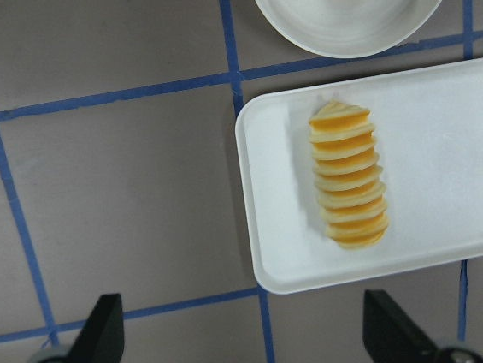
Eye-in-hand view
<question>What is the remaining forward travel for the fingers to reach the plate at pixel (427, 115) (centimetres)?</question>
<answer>26.2 centimeters</answer>
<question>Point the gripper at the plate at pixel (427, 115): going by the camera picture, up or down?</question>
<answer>up</answer>
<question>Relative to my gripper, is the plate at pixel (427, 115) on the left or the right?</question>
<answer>right</answer>
